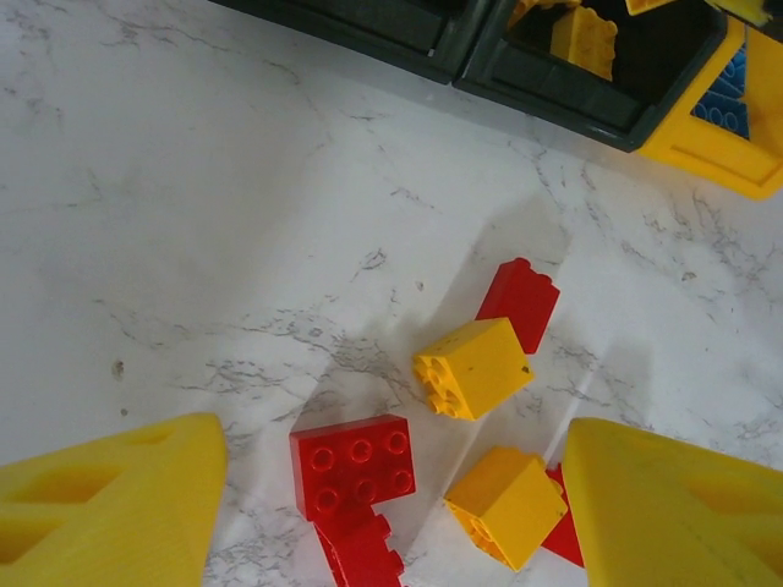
1. Estimate the physical length of the small red studded plastic brick at pixel <351, 465> from the picture. Measure in inches. Leave out the unit.
2
2. I'd like the distance from the camera to the small red studded plastic brick at pixel <351, 465>. Measure in inches. Leave out the unit.
8
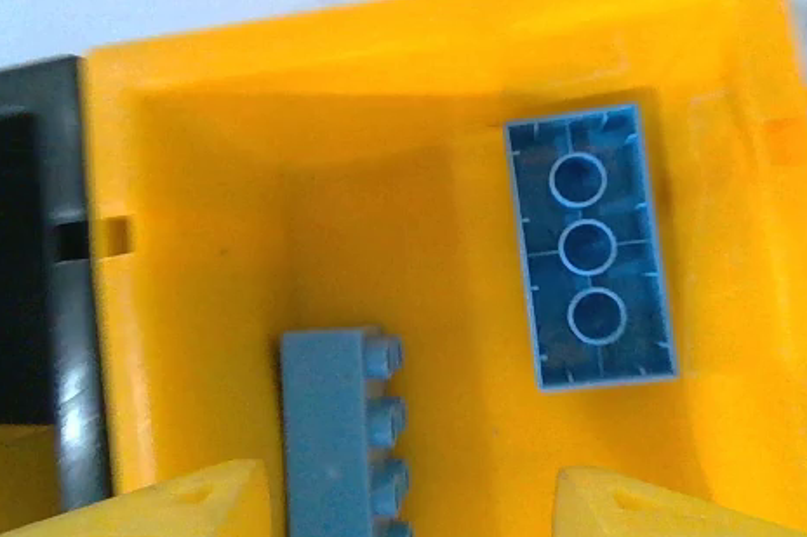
3. I'd like the distance from the camera to the blue brick at pixel <600, 320>. Measure in inches. Leave out the unit.
6
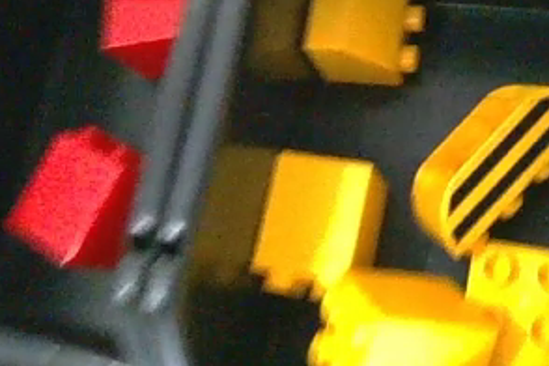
4. I'd like the distance from the camera to the red lego at pixel <71, 213>. Measure in inches. Leave out the unit.
10
